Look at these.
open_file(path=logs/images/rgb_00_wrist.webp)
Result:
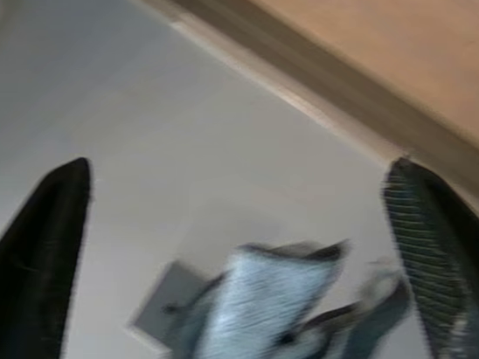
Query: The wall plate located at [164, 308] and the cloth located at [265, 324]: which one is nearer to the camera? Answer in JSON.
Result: {"value": "cloth"}
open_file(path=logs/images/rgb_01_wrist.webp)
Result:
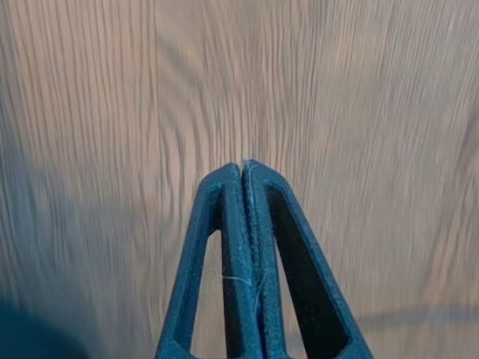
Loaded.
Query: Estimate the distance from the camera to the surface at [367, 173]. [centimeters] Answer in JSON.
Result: {"value_cm": 48.8}
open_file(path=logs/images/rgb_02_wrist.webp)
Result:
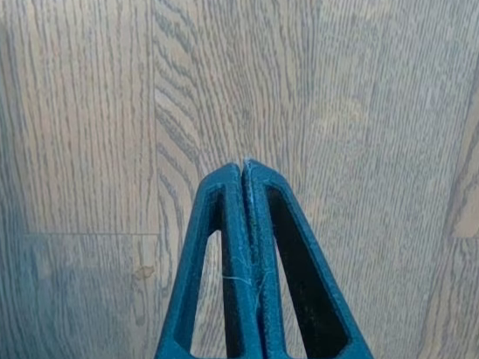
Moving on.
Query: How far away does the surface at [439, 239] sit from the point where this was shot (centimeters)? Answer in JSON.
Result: {"value_cm": 50.7}
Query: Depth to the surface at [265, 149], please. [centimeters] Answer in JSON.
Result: {"value_cm": 47.3}
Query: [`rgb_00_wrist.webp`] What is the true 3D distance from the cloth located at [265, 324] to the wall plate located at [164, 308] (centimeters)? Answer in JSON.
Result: {"value_cm": 31.9}
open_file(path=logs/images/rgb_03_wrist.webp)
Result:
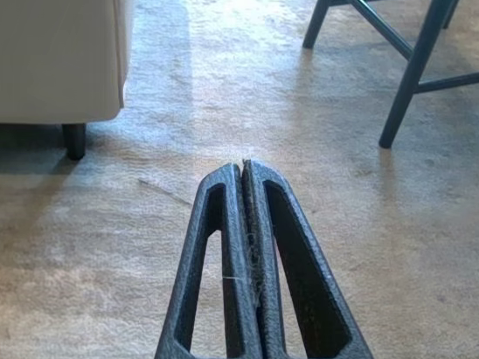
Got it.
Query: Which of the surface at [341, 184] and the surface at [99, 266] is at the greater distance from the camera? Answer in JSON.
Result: {"value": "surface at [341, 184]"}
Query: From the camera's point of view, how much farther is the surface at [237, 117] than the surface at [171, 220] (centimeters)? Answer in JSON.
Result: {"value_cm": 20.9}
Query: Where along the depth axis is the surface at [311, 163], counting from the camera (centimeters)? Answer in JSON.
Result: {"value_cm": 111.8}
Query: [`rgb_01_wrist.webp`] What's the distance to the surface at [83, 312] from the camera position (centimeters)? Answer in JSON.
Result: {"value_cm": 56.3}
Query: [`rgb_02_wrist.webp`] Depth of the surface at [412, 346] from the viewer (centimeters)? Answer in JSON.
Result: {"value_cm": 54.8}
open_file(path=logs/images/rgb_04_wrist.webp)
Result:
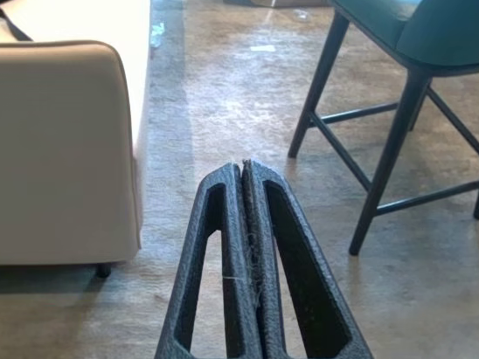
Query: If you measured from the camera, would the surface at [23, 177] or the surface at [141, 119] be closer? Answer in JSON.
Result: {"value": "surface at [23, 177]"}
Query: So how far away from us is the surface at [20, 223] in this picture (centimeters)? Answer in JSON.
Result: {"value_cm": 106.2}
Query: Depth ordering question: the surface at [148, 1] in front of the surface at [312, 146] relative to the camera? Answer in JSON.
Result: {"value": true}
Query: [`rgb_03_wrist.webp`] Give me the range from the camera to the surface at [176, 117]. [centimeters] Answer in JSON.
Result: {"value_cm": 116.7}
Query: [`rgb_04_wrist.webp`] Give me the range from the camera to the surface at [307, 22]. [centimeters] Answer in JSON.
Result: {"value_cm": 213.0}
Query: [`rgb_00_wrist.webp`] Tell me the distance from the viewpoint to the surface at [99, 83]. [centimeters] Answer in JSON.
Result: {"value_cm": 65.2}
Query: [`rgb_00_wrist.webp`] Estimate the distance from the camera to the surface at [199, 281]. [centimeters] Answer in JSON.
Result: {"value_cm": 63.9}
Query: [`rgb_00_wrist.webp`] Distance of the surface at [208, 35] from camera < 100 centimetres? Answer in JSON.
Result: {"value": true}
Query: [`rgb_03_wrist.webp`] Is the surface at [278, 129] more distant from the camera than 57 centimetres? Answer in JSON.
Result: {"value": true}
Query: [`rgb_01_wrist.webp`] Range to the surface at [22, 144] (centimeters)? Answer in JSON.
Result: {"value_cm": 47.1}
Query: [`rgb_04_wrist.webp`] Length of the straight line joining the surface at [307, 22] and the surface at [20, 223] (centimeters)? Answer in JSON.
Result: {"value_cm": 142.5}
